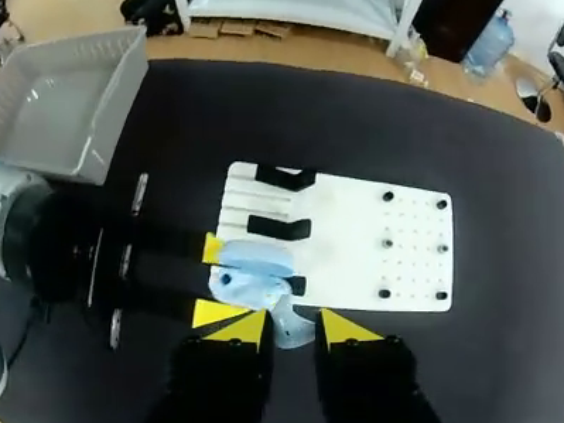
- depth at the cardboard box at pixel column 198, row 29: 1338 mm
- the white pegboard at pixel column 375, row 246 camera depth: 348 mm
